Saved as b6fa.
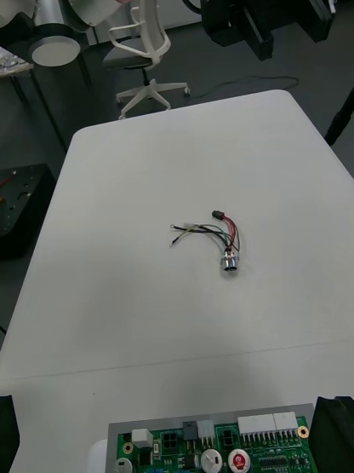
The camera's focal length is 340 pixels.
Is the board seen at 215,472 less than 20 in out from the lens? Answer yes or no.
Yes
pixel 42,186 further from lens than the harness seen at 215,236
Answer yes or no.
Yes
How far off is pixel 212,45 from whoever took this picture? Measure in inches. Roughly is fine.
152 in
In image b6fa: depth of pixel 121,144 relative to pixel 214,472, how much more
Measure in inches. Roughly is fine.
30 in
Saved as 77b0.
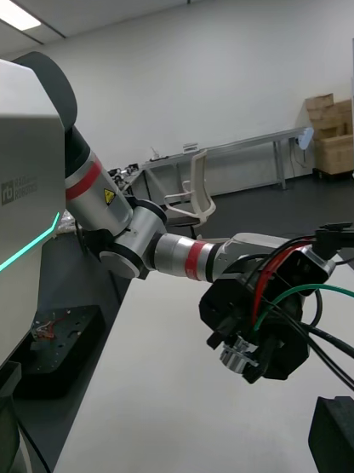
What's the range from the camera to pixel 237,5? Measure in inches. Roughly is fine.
168 in
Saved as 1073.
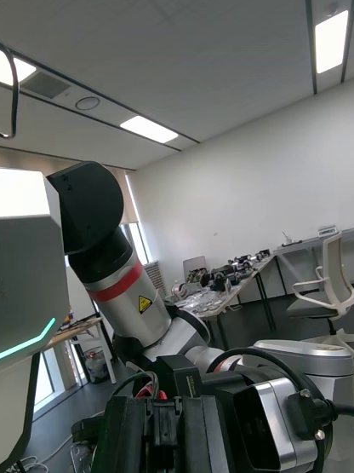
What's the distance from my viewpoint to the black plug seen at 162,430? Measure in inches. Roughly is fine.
4 in
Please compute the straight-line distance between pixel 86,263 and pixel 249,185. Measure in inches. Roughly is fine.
184 in
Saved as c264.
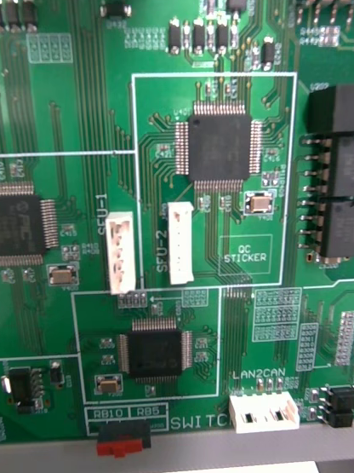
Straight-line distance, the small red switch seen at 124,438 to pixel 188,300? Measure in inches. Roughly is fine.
1 in
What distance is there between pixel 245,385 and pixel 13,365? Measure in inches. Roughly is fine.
2 in
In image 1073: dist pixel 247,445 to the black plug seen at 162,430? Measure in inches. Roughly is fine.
5 in
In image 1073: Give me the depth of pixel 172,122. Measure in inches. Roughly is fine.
163 in
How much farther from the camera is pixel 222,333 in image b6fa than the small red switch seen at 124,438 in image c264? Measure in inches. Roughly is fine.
18 in
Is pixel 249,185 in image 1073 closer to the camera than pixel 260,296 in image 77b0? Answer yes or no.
No
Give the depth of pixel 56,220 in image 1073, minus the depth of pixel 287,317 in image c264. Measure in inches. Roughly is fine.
9 in
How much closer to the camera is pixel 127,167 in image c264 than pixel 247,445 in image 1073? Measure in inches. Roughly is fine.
5 in
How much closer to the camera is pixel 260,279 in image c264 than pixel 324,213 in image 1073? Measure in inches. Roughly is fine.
175 in
